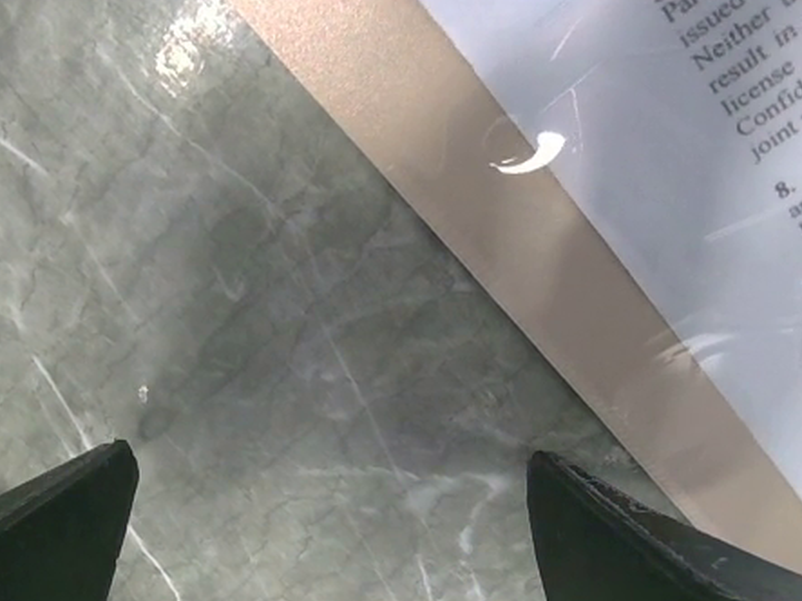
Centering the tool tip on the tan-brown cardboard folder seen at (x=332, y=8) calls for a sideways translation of 0.2cm right.
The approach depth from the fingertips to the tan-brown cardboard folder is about 3.2cm.
